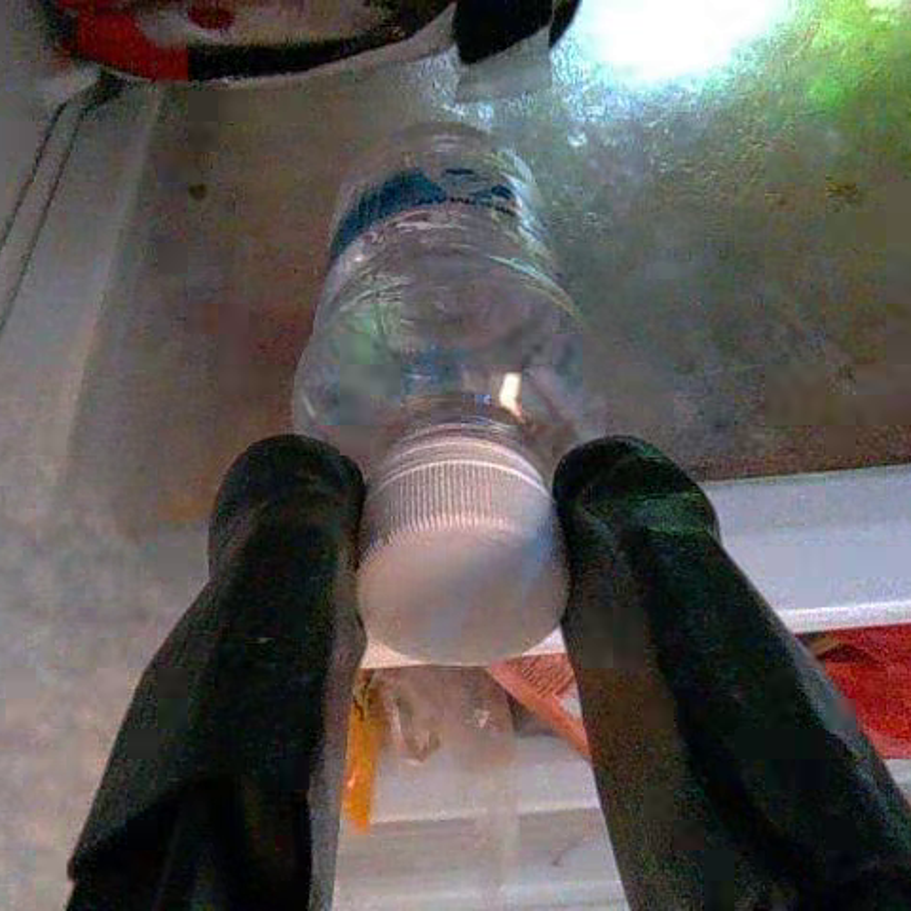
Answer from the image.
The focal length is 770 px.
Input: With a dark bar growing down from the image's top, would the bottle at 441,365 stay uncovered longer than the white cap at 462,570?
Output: No.
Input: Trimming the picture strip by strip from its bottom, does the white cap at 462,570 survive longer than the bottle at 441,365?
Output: No.
